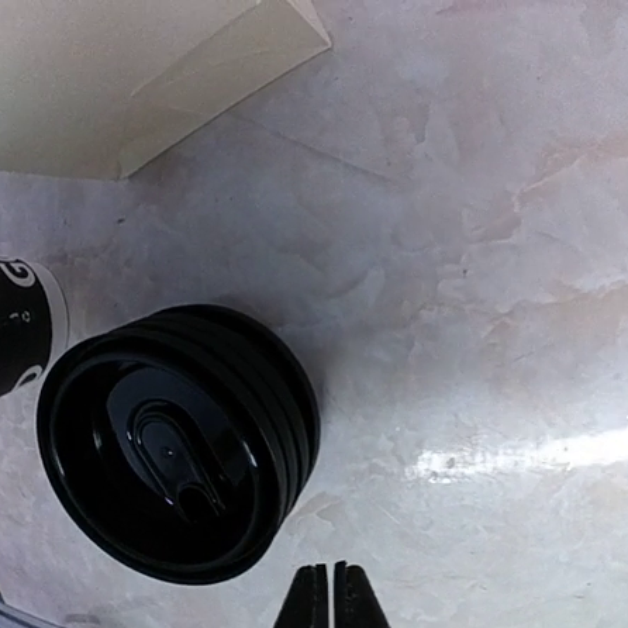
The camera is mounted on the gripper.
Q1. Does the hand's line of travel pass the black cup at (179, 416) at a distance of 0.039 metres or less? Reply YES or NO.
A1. NO

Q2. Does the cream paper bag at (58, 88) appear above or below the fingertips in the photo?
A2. The cream paper bag at (58, 88) appears above the fingertips in the photo.

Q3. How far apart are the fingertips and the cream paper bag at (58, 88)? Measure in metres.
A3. Estimated at 0.150 metres.

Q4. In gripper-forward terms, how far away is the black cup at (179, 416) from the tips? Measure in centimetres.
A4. 7.0 centimetres.

